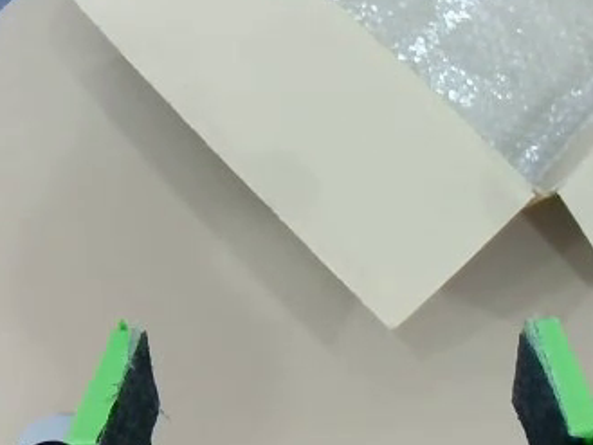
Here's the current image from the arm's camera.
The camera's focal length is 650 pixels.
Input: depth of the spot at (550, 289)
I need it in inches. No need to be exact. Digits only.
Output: 18
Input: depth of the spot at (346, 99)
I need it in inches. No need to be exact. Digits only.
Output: 16
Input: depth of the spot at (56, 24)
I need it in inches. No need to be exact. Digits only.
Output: 20
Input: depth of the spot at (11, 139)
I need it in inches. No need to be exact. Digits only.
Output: 19
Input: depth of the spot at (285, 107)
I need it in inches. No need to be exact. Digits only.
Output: 16
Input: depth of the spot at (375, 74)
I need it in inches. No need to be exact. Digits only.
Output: 15
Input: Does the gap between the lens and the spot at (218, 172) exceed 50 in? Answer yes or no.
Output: No
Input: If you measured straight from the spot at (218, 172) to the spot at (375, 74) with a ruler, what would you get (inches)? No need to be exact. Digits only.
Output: 6
